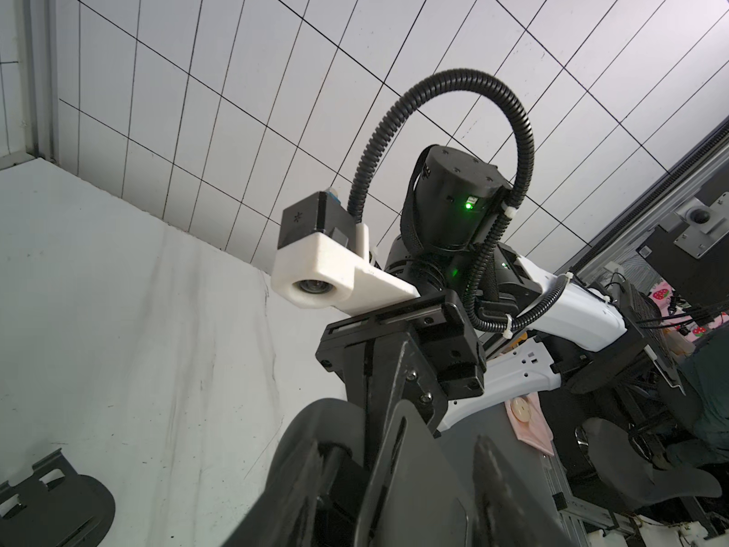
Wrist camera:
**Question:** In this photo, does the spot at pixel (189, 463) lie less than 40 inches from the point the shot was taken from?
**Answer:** Yes

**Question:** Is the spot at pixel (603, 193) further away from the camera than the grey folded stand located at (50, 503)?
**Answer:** Yes

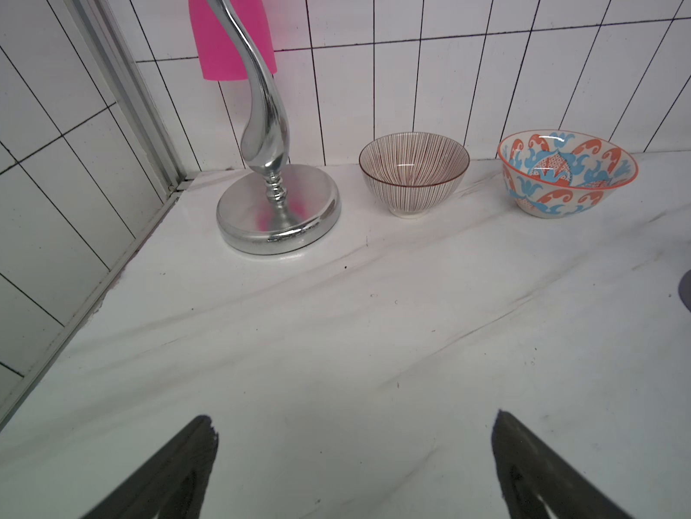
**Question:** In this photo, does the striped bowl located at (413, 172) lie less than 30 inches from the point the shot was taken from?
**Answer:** Yes

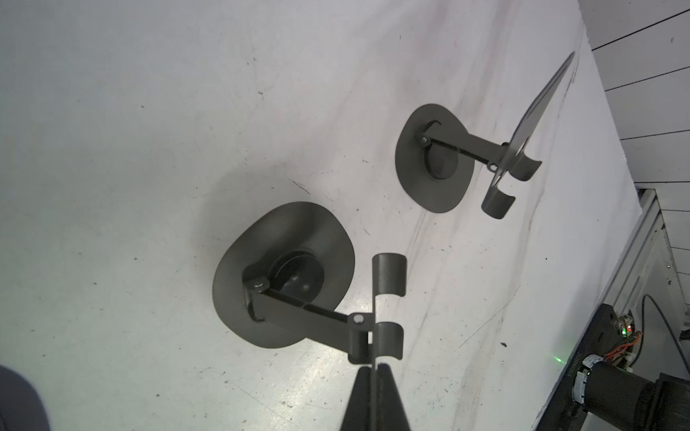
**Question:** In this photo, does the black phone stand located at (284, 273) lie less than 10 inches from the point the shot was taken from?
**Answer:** Yes

